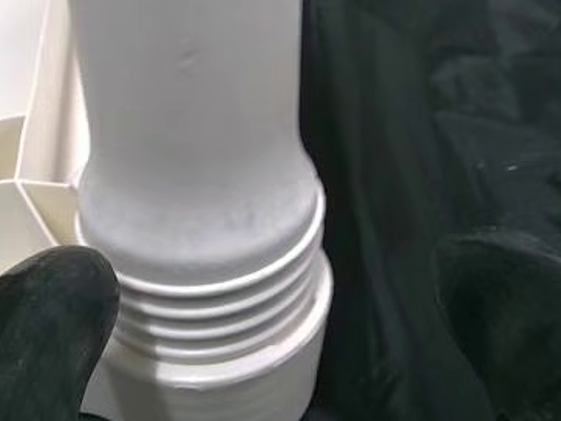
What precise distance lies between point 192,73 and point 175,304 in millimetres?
43

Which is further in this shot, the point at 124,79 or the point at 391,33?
the point at 391,33

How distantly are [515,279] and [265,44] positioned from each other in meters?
0.047

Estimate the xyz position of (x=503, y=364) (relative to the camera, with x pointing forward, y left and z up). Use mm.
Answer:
(82, -28, -20)

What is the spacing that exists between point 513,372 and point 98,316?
0.055m

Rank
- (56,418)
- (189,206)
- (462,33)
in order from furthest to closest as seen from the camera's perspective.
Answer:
(462,33) → (189,206) → (56,418)

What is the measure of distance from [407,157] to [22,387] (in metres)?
0.205

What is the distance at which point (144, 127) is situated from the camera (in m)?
0.097

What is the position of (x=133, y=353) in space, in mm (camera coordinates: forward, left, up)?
(123, 29, -29)

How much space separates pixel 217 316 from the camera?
0.113 meters

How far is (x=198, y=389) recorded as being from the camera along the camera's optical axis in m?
0.123

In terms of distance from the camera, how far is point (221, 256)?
0.355 feet

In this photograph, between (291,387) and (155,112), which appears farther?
(291,387)

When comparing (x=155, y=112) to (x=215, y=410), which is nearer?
(x=155, y=112)

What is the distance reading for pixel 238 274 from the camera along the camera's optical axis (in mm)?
111

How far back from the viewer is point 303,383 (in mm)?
146

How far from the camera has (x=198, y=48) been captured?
3.43 inches

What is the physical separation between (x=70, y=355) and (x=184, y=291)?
0.035 m

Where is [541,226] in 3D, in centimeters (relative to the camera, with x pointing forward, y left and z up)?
(21.9, -8.7, -0.5)

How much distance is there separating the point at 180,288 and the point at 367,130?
170 millimetres

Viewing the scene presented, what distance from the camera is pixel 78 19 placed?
91 millimetres

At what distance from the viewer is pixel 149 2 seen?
0.083 m

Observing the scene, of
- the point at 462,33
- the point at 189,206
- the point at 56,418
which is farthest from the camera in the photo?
the point at 462,33
